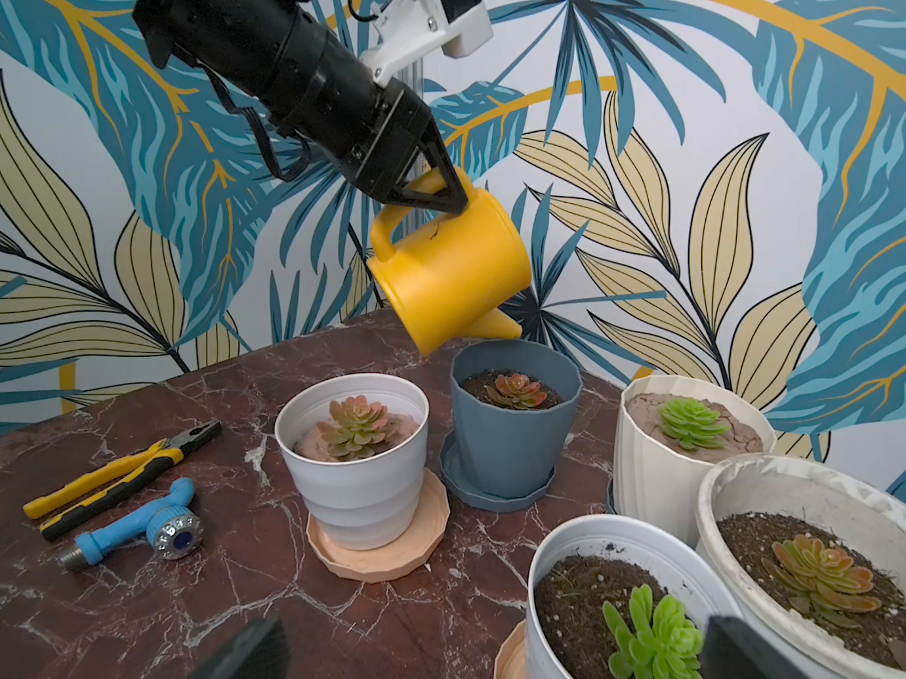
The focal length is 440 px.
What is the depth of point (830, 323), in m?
0.459
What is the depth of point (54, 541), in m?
0.354
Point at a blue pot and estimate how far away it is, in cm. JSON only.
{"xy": [512, 437], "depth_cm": 35.6}
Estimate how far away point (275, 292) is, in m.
0.702
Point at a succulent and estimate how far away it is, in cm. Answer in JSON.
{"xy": [515, 388], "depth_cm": 40.0}
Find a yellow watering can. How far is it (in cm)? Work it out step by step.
Pixel: (453, 273)
Edge pixels: (390, 303), (520, 237)
Span in the image = sqrt((520 - 390)^2 + (303 - 237)^2) = 146 px
True span ≈ 10.7 cm
Distance = focal length * true span / span in the image = 440 * 10.7 / 146 = 32.2 cm
